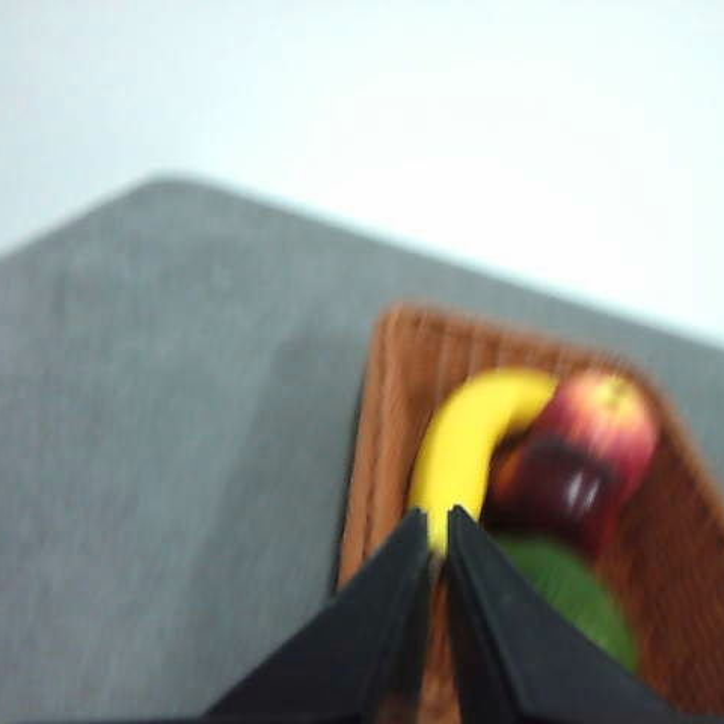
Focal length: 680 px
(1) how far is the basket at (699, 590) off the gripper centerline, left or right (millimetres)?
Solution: Right: 124mm
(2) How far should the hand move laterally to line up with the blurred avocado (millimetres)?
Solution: Right: 49mm
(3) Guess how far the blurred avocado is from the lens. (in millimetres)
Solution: Approx. 262mm
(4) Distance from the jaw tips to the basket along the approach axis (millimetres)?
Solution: Approx. 165mm
